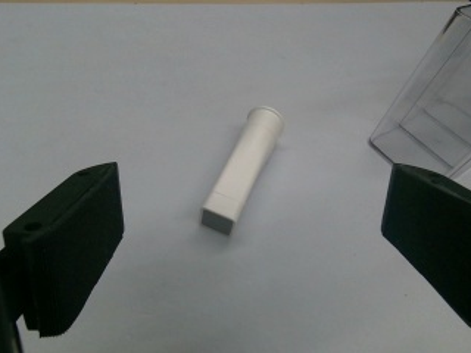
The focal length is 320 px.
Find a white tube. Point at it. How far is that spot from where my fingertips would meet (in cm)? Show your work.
Where the fingertips would meet: pixel (259, 197), depth ~ 11.4 cm
White tube: pixel (245, 168), depth ~ 18.5 cm
Ahead = object depth - fingertip depth = 18.5 - 11.4 = 7.1 cm
Right of the fingertips ~ -0.3 cm
Down from the fingertips ~ -1.2 cm
Total distance = sqrt(ahead**2 + right**2 + down**2) = sqrt(7.1**2 + (-0.3)**2 + (-1.2)**2) = 7.2 cm
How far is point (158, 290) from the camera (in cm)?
15.6
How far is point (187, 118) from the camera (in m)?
0.235
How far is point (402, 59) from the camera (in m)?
0.345
